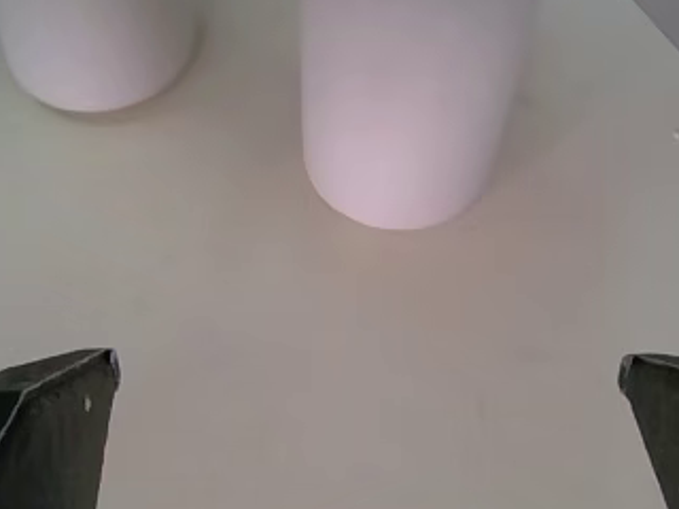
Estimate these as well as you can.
Roughly how far is the spot at (276, 136) from the spot at (109, 41) in the actual scene, in meters?
approximately 0.077 m
Roughly how far is the spot at (665, 85) from the spot at (141, 191) in the actual scene, in meters?
approximately 0.234 m
Roughly how far is the spot at (92, 367) from the spot at (349, 325) in the actual scene, in meters?
approximately 0.214 m
Depth reading at the spot at (276, 136), in meters?
approximately 0.355 m
